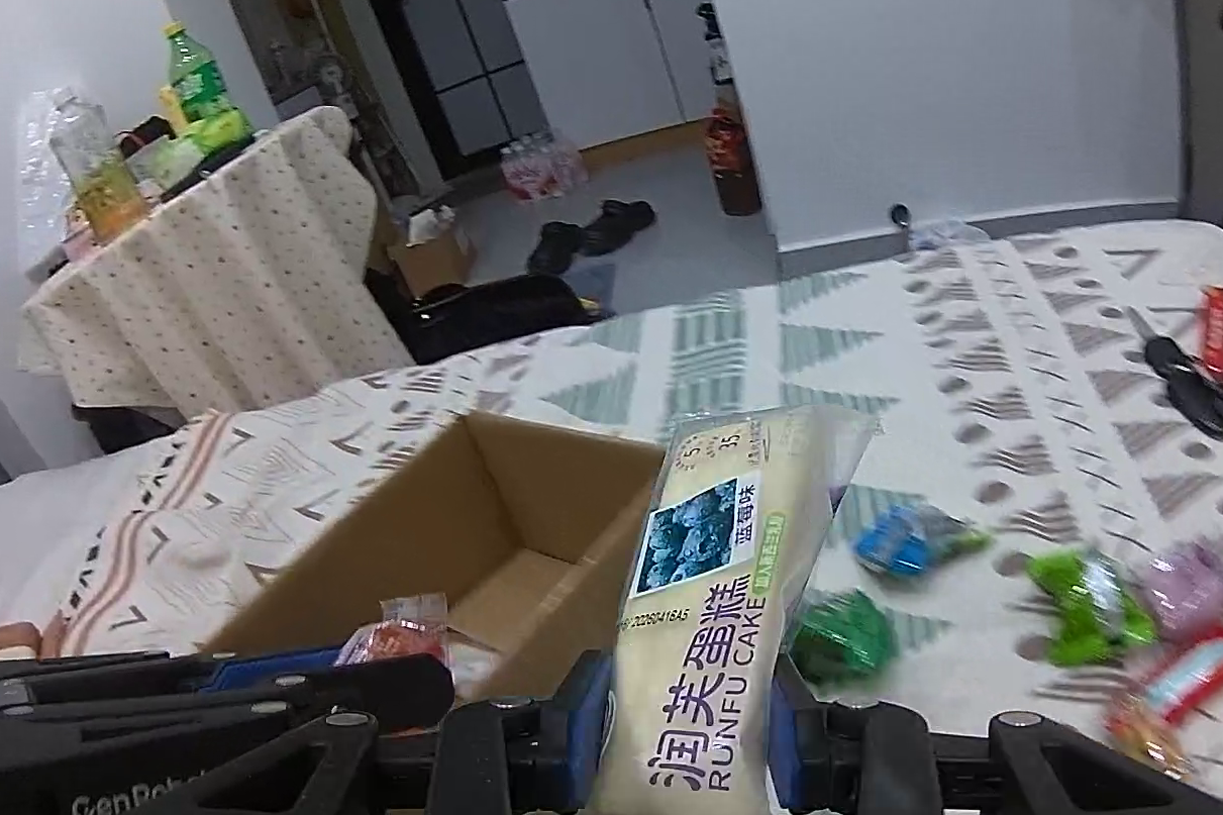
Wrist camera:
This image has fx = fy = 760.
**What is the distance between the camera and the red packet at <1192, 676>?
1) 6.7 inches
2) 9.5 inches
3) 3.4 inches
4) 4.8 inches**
2

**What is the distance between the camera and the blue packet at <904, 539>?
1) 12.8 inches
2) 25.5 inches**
1

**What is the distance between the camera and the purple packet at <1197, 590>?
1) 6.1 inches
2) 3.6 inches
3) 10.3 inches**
3

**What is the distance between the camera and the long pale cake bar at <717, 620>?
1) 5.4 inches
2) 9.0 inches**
1

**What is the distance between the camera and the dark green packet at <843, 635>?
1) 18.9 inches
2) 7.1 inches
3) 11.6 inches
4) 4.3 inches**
3

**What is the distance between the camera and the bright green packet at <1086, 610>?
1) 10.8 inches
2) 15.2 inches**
1

